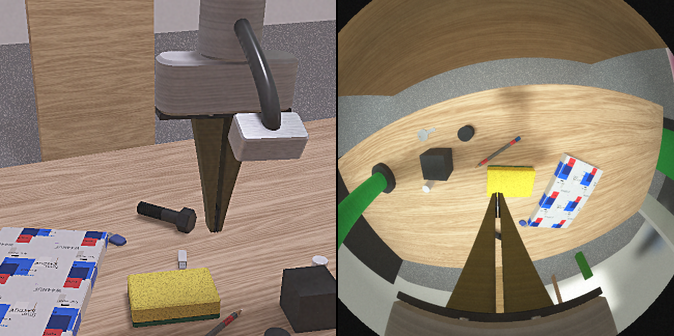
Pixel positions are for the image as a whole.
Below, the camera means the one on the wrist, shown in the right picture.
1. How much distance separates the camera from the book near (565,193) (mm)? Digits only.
297
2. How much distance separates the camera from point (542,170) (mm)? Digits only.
288
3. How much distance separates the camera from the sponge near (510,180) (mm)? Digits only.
258
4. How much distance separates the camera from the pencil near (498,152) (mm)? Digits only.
252
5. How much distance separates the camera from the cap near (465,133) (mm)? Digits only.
207
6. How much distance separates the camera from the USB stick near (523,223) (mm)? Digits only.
342
